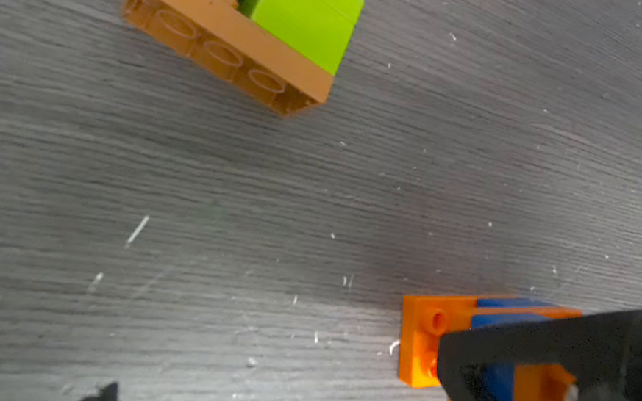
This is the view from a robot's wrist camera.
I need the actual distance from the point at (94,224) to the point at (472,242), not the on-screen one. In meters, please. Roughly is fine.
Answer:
0.16 m
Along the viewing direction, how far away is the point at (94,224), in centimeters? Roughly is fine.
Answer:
15 cm
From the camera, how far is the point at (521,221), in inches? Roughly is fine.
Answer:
9 in
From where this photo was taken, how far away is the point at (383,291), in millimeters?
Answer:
202 mm
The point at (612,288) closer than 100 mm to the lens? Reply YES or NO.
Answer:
NO
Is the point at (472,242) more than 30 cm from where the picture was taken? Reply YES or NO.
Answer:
NO
